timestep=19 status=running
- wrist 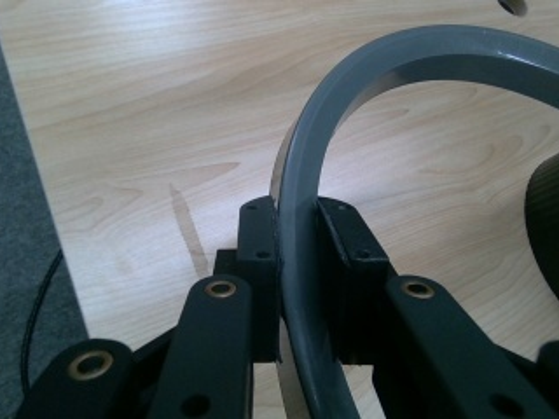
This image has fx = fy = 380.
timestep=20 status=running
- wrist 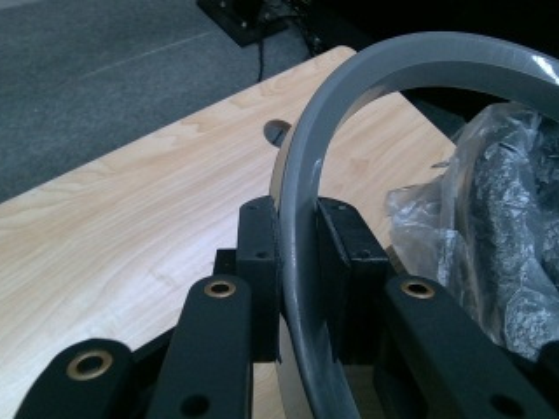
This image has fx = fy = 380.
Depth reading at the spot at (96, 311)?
approx. 34.1 cm
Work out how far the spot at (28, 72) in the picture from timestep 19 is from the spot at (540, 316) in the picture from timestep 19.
approx. 43.3 cm
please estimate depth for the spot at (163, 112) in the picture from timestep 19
approx. 27.4 cm
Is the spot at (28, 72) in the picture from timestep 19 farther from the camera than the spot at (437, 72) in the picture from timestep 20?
yep
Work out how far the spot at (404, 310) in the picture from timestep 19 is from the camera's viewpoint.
approx. 6.7 cm
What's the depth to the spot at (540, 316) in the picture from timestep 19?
approx. 31.8 cm
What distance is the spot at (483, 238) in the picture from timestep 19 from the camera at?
approx. 32.8 cm
